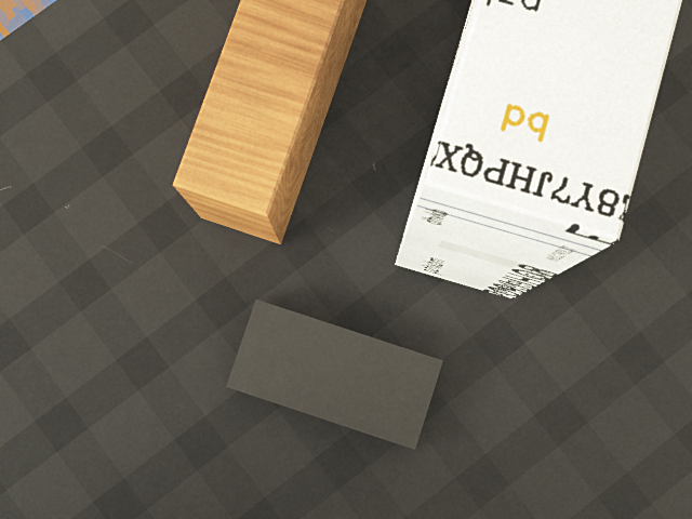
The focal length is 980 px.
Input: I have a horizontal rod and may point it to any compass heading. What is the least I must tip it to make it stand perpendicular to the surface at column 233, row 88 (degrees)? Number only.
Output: 90
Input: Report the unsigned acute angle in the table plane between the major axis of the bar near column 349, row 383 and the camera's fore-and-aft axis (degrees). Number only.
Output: 71
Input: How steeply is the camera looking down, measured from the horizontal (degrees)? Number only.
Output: 83
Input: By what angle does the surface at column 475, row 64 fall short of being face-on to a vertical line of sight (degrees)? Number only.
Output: 0
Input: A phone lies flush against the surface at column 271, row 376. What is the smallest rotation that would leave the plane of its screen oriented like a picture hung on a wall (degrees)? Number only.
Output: 90
